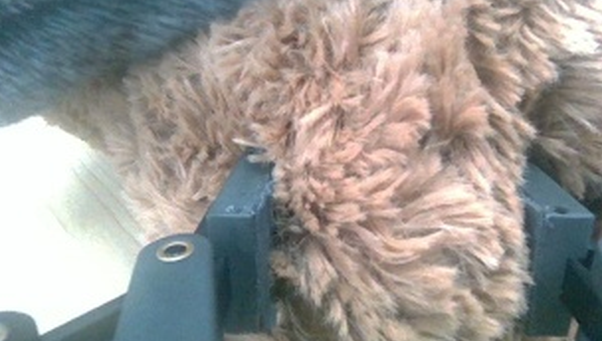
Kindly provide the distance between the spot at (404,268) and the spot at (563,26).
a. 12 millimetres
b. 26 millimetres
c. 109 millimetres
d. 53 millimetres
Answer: d
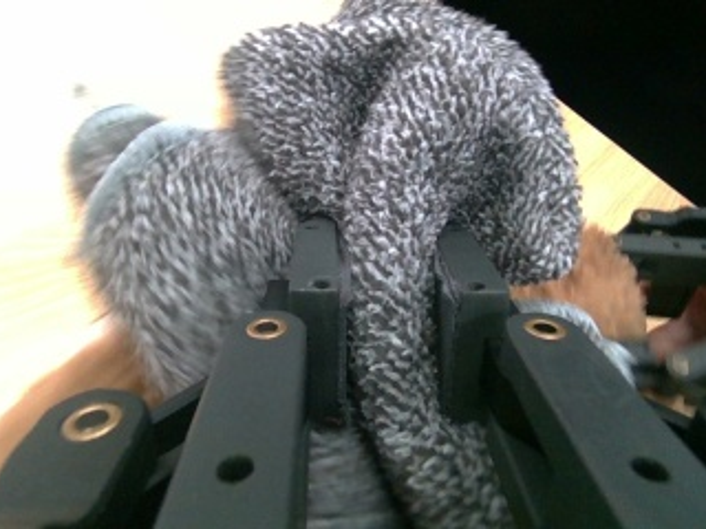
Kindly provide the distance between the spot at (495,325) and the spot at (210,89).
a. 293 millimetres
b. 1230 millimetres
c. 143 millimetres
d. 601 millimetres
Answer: a
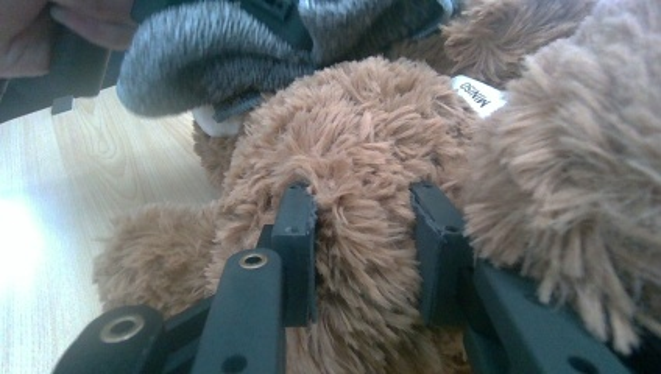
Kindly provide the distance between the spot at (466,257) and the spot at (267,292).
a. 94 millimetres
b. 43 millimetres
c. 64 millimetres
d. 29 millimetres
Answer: b
